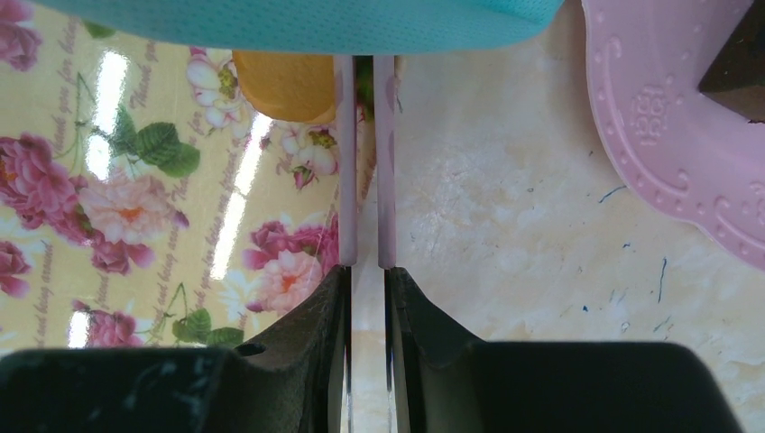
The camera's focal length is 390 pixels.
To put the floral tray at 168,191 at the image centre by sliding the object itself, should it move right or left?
right
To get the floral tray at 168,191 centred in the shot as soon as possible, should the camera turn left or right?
left
